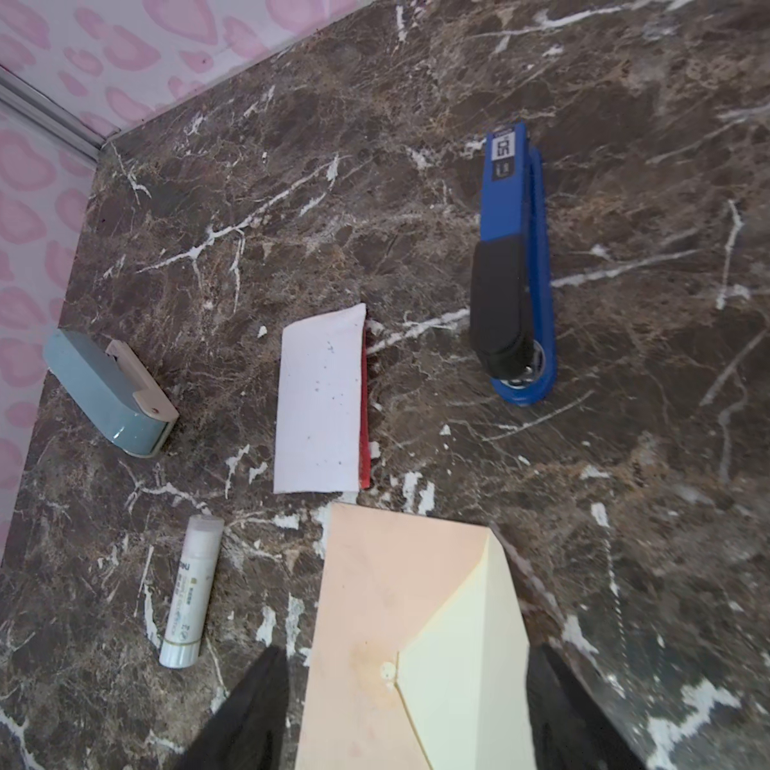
If the grey-blue stapler-like block at (106,380) is nudged a bit to the right in the camera view, does the horizontal gap between it and the blue stapler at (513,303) shrink? -> Yes
Nudge the blue stapler a little rightward in the picture: are the grey-blue stapler-like block at (106,380) and the blue stapler then further apart or closer together? -> Further apart
If the camera may only move in a straight line, which of the grey-blue stapler-like block at (106,380) or the blue stapler is the longer trip to bump? -> The grey-blue stapler-like block
Switching sharp focus from the envelope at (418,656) to the grey-blue stapler-like block at (106,380), should the focus distance move farther or nearer? -> Farther
